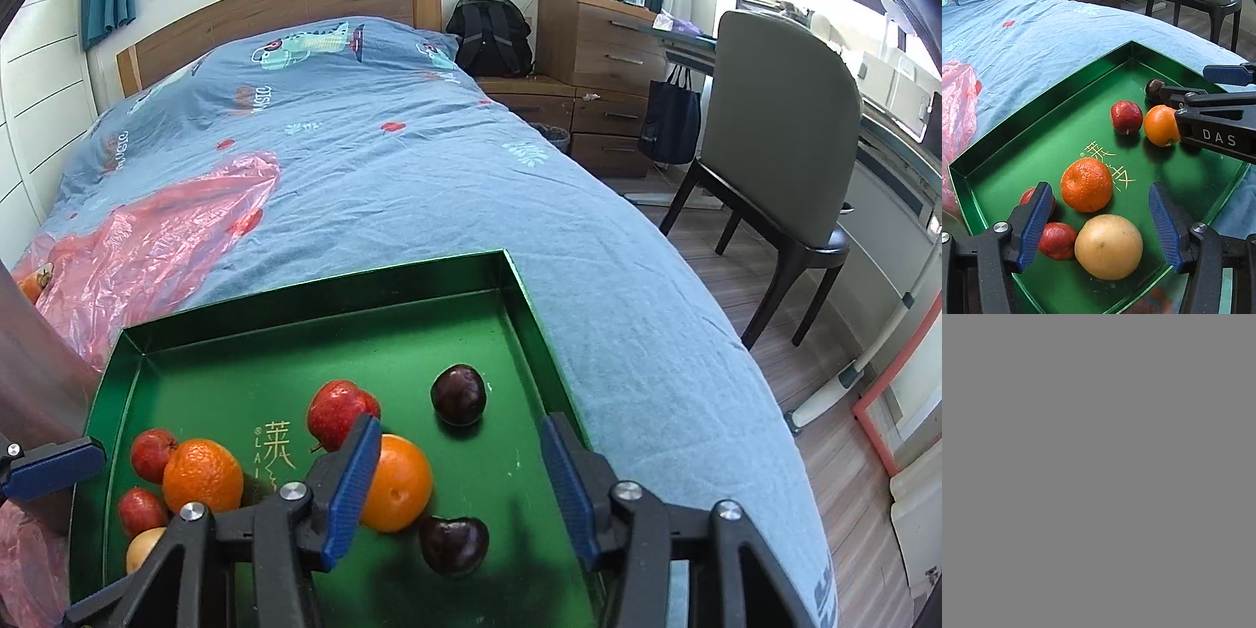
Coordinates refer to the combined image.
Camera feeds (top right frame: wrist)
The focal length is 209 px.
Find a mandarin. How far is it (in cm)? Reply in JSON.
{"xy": [1085, 185], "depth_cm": 15.7}
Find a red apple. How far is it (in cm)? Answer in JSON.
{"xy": [1126, 117], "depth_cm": 20.2}
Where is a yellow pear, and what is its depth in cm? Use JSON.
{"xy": [1108, 247], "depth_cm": 12.5}
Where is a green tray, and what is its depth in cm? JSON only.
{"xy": [1043, 104], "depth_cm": 24.2}
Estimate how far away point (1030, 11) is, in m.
0.544
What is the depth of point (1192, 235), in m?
0.072
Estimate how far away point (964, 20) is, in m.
0.655
